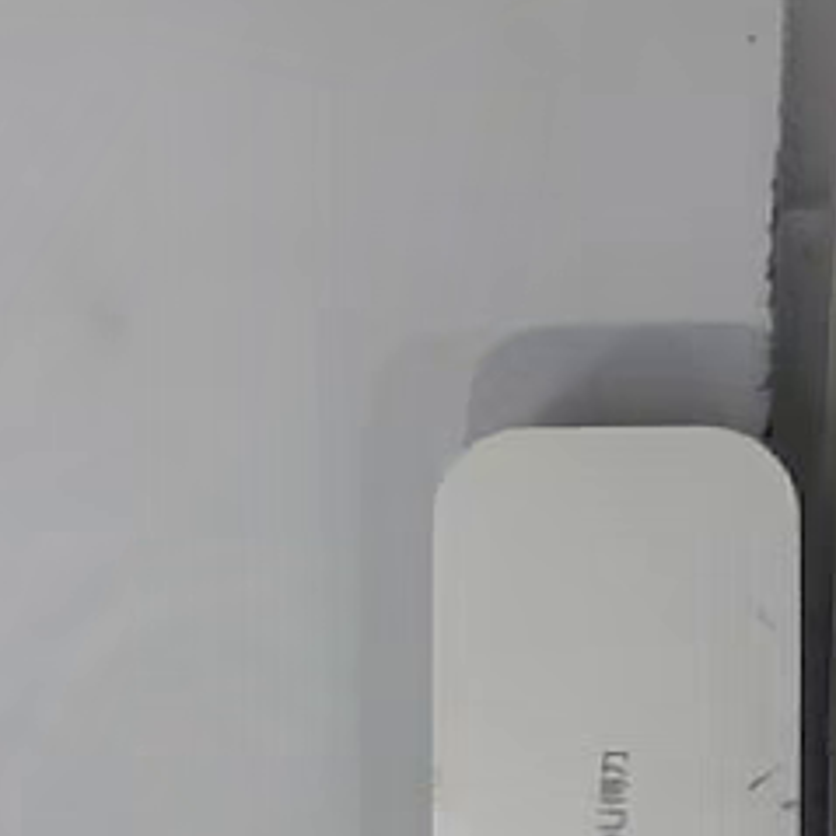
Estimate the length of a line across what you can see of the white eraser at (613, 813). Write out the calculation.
Real span ≈ 6.0 cm
Endpoints: (435, 813), (795, 813)
Span in the image = 795 − 435 = 360 px
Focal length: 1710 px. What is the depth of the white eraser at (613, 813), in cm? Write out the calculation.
Distance = focal length × real span ÷ span in the image = 1710 × 6.0 ÷ 360 = 28.5 cm
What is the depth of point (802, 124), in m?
0.30
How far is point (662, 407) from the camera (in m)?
0.31
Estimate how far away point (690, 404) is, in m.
0.31
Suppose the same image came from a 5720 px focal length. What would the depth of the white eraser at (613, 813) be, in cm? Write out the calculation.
Distance = focal length × real span ÷ span in the image = 5720 × 6.0 ÷ 360 = 95.3 cm
